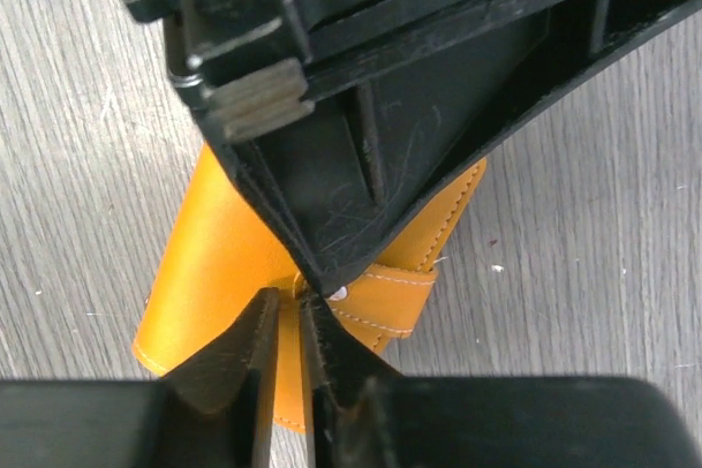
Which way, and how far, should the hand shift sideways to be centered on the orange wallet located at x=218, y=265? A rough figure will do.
Left 2cm.
